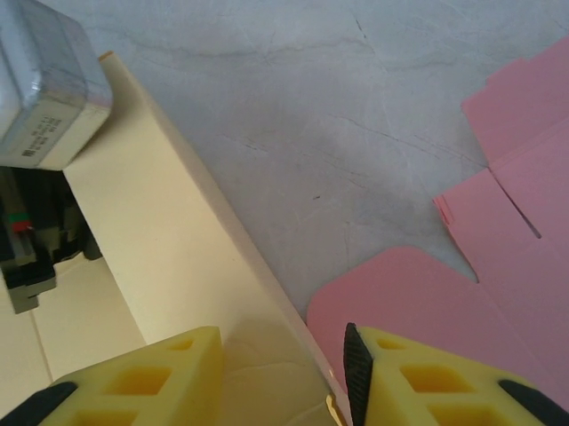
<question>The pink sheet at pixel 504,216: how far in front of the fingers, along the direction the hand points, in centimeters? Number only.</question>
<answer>10.0</answer>
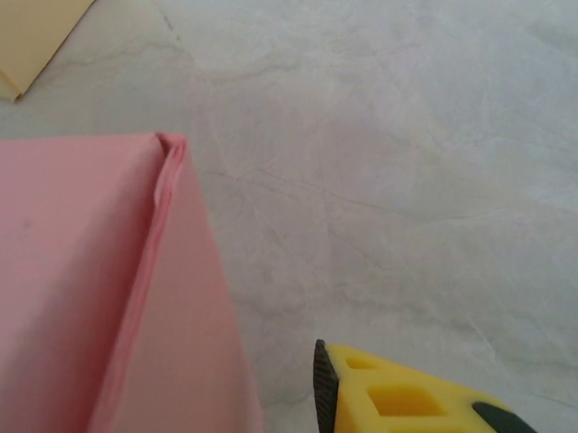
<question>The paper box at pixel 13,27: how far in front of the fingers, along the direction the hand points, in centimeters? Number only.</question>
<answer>11.2</answer>
